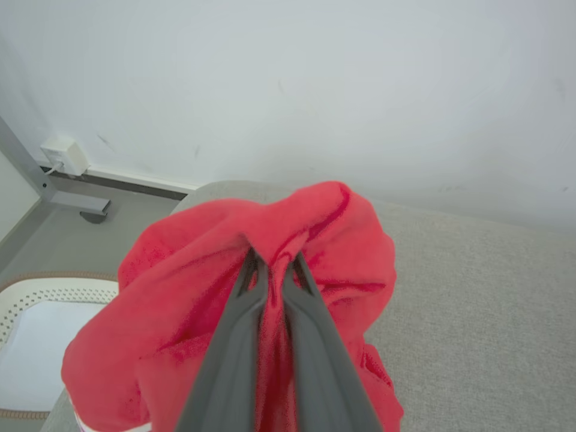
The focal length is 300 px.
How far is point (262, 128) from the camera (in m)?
0.599
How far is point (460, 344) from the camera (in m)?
0.235
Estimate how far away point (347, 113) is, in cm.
52.4
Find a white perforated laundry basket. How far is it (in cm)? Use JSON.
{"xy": [71, 287], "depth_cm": 55.0}
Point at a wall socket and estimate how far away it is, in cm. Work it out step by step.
Position in the image: (60, 149)
Edges: (53, 138), (78, 175)
Apparent size = sqrt((78 - 53)**2 + (175 - 138)**2) = 45 px
Real size ~ 11.0 cm
Distance from the camera = focal length * real size / apparent size = 300 * 11.0 / 45 = 73.3 cm
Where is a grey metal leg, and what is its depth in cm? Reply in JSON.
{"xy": [92, 206], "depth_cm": 74.6}
